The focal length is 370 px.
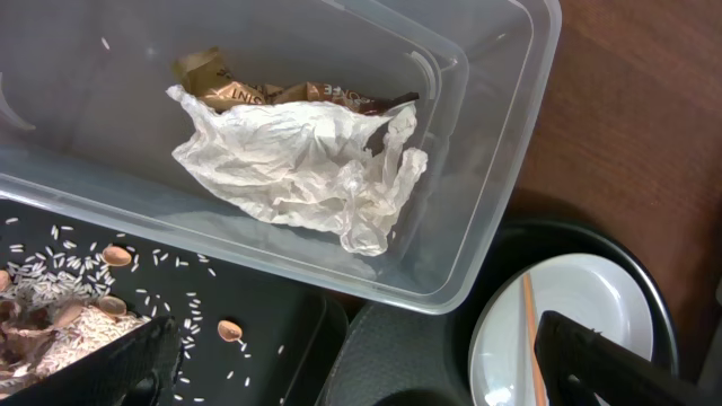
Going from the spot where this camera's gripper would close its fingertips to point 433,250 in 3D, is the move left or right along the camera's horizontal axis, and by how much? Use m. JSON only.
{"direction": "right", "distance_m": 0.047}

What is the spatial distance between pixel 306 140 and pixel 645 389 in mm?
215

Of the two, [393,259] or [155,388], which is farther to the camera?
[393,259]

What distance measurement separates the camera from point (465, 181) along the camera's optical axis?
0.23 m

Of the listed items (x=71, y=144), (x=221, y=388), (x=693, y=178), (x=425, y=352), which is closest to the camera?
(x=71, y=144)

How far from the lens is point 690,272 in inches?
14.75

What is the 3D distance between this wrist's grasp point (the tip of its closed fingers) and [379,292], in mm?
97

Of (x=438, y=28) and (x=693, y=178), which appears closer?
(x=438, y=28)

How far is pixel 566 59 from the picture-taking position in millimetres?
322

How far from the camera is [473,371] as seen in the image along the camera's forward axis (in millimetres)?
309

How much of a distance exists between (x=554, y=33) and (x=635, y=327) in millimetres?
301

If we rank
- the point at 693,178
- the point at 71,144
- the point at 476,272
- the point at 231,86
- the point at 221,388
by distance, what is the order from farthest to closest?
the point at 693,178 > the point at 221,388 > the point at 71,144 > the point at 231,86 > the point at 476,272

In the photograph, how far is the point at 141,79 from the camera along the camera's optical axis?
245mm

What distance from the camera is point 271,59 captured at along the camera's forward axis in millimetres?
262

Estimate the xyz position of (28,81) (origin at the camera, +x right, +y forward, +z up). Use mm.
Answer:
(-212, 230, 77)

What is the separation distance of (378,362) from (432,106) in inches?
8.38

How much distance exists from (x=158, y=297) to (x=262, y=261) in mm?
132

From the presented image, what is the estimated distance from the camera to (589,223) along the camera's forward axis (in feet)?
1.12

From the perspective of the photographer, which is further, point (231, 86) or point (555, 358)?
point (231, 86)

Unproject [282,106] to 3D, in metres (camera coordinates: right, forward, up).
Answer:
(-0.049, 0.224, 0.059)

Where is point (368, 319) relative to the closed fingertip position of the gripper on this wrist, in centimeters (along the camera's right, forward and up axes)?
(0.6, 20.1, -6.0)

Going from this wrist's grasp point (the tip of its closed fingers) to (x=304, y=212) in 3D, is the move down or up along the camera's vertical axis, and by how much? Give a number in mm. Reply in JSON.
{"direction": "up", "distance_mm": 28}

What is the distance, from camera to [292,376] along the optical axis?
0.29 meters

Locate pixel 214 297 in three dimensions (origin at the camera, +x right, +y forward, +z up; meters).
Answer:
(-0.107, 0.267, -0.068)

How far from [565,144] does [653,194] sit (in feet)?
0.38

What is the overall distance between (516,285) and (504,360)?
2.70 inches

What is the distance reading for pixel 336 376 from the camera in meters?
0.29
